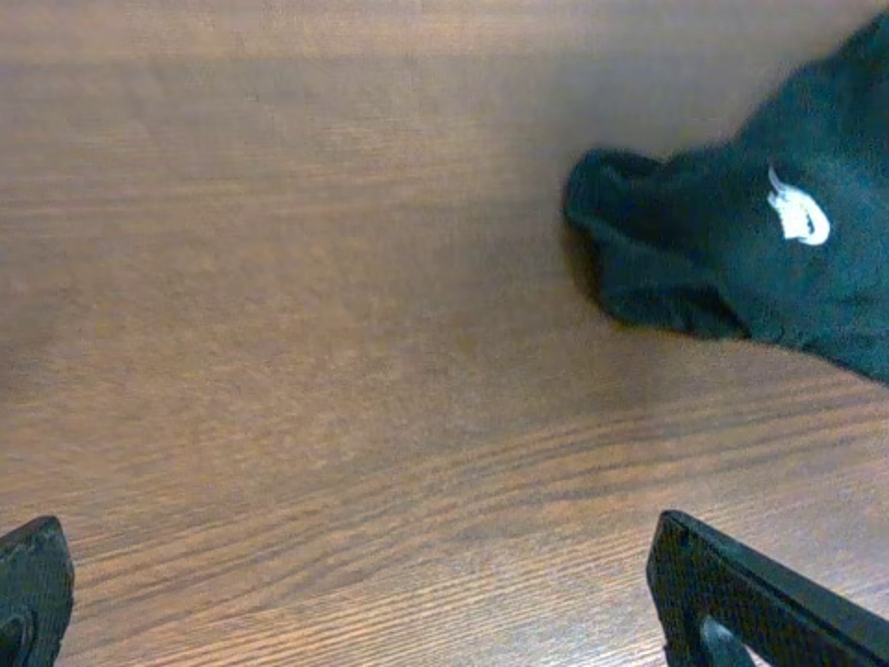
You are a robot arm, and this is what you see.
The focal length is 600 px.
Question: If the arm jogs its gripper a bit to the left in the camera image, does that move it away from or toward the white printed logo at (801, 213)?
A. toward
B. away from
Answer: B. away from

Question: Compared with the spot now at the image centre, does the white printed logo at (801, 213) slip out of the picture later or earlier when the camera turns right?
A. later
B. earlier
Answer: A. later

